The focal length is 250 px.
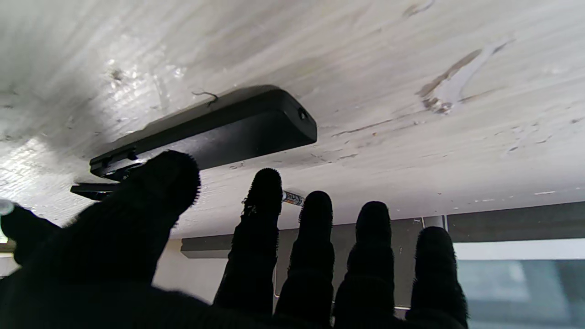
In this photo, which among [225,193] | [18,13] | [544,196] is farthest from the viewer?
[544,196]

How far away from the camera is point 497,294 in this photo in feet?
1.233

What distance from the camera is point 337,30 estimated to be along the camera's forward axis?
0.253 feet

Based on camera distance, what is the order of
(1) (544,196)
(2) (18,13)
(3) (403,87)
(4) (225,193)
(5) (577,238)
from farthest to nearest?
(5) (577,238), (1) (544,196), (4) (225,193), (3) (403,87), (2) (18,13)

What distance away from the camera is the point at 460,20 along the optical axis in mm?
74

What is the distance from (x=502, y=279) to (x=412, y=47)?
1.513 feet

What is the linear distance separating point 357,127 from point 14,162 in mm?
230

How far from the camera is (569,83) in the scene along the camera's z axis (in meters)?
0.102

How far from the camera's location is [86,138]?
13.8cm

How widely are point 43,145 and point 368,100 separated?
18.6cm

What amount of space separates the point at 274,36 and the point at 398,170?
15.4 cm

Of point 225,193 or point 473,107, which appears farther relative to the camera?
point 225,193

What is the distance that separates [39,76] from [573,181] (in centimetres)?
39.6

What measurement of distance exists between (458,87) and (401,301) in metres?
0.444

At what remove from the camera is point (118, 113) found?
0.116 m

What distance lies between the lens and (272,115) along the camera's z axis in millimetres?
100

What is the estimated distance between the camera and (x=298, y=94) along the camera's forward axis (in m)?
0.106

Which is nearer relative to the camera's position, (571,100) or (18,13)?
(18,13)

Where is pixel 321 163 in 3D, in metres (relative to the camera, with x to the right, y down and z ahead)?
(0.023, -0.004, 0.180)

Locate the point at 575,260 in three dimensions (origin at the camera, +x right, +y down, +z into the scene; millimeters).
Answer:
(401, 129, 341)

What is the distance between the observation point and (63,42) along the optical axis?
79 millimetres

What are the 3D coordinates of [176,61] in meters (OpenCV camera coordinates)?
(-0.040, -0.038, 0.088)
